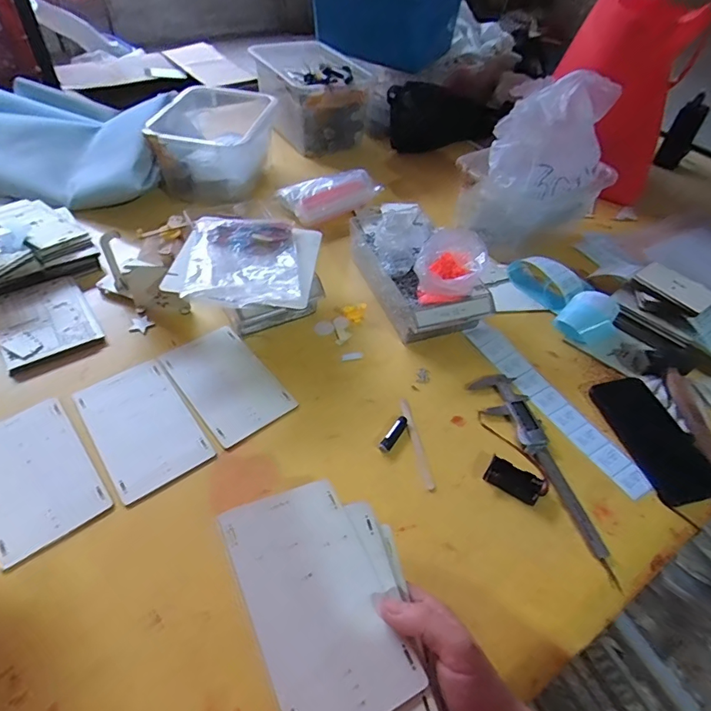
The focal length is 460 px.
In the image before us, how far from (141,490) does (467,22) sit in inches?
51.37

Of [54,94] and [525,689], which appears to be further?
[54,94]

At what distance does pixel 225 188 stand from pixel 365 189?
257 mm

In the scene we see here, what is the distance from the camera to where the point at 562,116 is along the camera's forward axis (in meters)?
0.70

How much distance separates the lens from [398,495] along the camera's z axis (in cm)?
49.0

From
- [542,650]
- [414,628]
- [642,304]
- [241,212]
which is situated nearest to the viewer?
[414,628]

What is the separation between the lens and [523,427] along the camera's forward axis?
0.55 meters

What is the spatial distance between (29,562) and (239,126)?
0.87 m

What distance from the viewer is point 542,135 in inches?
27.32

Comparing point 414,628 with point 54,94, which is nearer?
point 414,628

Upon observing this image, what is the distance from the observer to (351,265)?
29.95 inches

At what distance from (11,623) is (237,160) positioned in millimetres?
692

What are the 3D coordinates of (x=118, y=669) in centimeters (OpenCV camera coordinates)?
(-19.2, 25.4, 37.5)

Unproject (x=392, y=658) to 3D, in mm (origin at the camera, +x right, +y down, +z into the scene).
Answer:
(26, 215, 328)

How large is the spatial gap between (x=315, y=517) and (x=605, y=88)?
2.471 ft

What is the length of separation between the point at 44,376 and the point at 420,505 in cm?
46.9

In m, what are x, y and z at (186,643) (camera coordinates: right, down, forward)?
(-0.142, 0.242, 0.390)

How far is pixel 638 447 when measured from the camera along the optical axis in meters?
0.56

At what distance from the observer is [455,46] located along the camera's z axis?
117.7 centimetres

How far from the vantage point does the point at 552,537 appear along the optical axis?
1.552 feet

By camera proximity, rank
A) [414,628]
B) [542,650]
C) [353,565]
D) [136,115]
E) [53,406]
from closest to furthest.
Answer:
[414,628] < [353,565] < [542,650] < [53,406] < [136,115]

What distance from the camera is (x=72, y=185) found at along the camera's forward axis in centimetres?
81.6

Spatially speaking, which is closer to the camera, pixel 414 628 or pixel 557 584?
pixel 414 628
